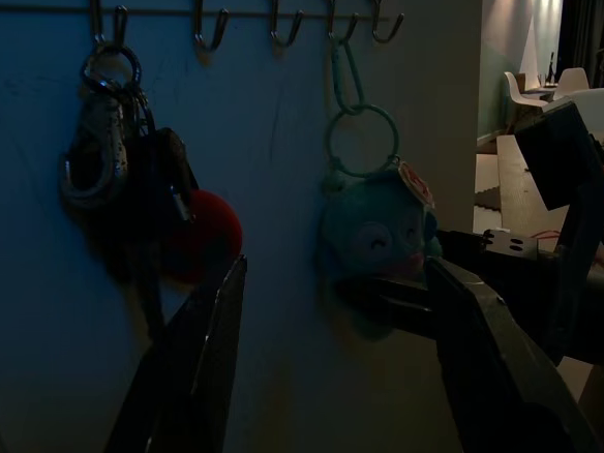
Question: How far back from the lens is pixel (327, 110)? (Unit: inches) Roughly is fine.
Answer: 9 in

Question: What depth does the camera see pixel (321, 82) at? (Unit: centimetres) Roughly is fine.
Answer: 21 cm

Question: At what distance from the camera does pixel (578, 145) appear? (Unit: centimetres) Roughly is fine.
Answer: 17 cm

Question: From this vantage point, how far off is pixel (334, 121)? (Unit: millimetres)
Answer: 226 mm

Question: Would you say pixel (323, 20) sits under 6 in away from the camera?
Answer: No

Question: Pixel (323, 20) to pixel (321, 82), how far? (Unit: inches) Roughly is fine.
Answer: 1 in

